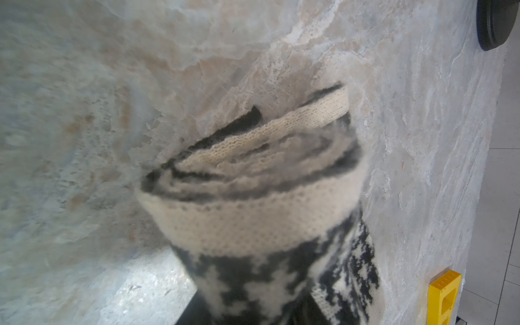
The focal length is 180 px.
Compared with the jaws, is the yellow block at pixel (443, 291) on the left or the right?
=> right
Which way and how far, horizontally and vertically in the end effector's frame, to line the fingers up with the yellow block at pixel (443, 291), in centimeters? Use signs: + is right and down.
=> [32.1, 22.4]
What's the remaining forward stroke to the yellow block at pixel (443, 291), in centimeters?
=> 12.2
